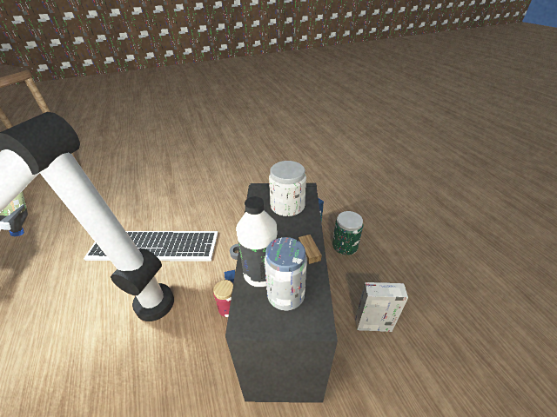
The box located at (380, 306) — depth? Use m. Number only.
0.719
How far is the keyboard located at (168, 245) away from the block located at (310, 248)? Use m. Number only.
0.627
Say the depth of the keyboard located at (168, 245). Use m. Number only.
1.035
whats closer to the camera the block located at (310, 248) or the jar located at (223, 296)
block
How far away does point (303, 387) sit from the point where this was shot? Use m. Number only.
0.612
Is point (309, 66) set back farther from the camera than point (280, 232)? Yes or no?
Yes.
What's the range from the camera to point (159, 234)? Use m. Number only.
1.074
